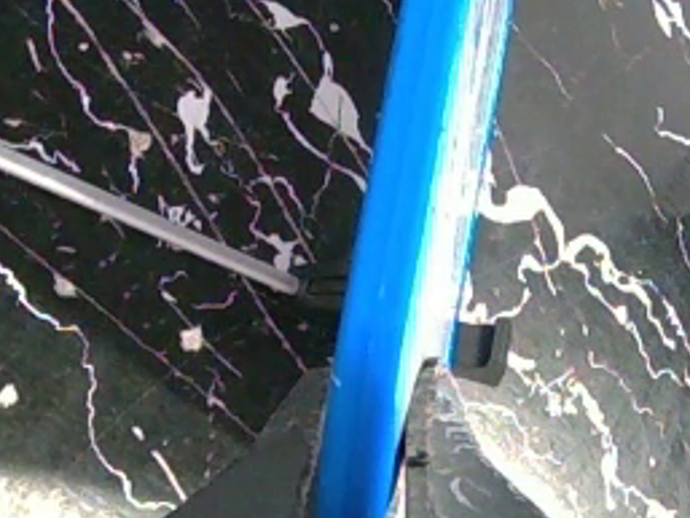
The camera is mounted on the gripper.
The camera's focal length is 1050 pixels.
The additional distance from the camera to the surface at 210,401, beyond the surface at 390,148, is 5.6in.
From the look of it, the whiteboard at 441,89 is 4.7in from the camera.
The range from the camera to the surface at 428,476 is 4.2in.
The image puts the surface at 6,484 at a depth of 8.8in.
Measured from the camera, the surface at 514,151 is 13.8in away.
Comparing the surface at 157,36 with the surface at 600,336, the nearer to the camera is the surface at 157,36.
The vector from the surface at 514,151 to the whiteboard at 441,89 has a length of 9.3in.
